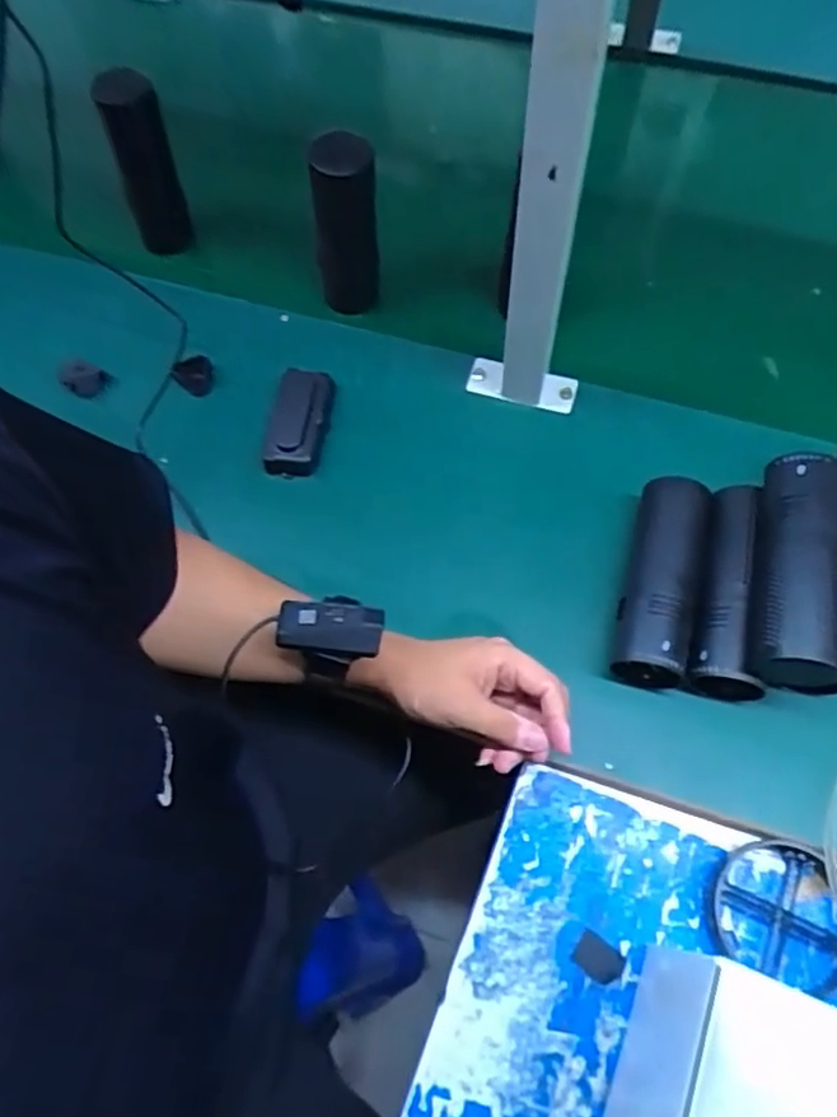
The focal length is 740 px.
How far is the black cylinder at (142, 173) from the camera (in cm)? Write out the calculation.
Endpoints: (114, 67), (177, 253)
Actual size: about 19.0 cm
Apparent size = sqrt((177 - 114)^2 + (253 - 67)^2) = 196 px
Distance = focal length * actual size / apparent size = 740 * 19.0 / 196 = 71.7 cm
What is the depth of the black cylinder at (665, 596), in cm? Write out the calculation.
Endpoints: (681, 477), (642, 688)
Actual size: about 16.9 cm
Apparent size = sqrt((681 - 642)^2 + (688 - 477)^2) = 215 px
Distance = focal length * actual size / apparent size = 740 * 16.9 / 215 = 58.2 cm
